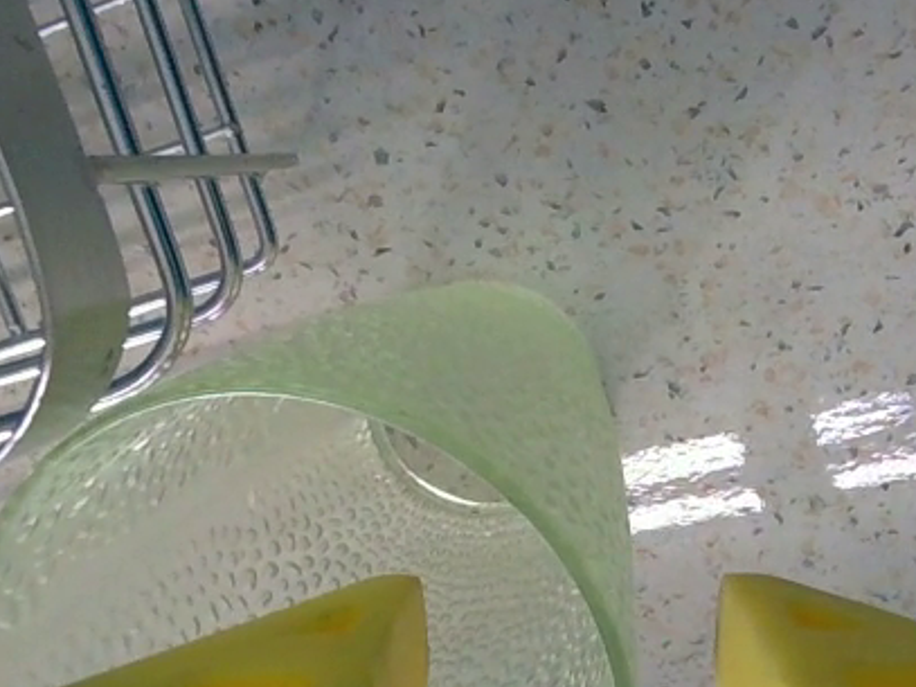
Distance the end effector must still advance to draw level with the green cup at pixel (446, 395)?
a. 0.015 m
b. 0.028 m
a. 0.015 m
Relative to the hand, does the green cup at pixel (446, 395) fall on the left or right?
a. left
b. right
a. left
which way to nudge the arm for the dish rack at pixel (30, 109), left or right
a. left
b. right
a. left
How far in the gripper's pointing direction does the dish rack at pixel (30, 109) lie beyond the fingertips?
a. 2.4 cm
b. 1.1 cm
a. 2.4 cm
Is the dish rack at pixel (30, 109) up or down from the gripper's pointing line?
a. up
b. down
a. up
